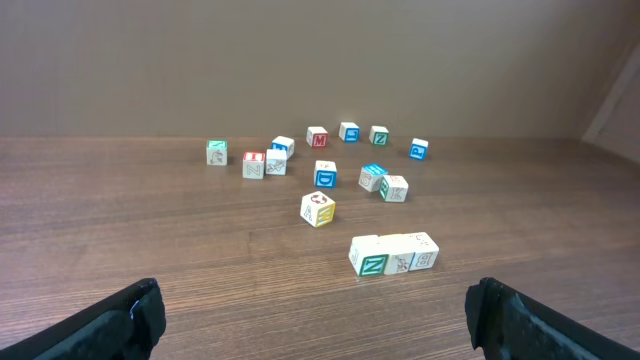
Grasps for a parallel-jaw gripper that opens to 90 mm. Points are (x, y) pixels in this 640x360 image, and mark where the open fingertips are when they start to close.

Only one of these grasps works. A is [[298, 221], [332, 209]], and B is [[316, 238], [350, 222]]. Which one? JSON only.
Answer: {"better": "A", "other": "misses"}

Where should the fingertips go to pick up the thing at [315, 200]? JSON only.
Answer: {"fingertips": [[289, 210], [345, 220]]}

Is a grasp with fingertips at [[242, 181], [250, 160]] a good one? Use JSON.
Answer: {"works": true}

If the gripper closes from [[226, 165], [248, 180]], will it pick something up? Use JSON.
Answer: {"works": false, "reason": "slips"}

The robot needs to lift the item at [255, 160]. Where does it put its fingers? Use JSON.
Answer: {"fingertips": [[241, 164], [263, 179]]}

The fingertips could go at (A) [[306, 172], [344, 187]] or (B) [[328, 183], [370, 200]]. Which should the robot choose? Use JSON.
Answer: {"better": "A", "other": "finger_hits_object"}

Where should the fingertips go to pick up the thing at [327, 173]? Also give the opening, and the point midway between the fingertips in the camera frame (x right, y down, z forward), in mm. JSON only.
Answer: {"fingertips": [[307, 176], [342, 181]], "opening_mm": 53, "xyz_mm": [6, -3, 497]}

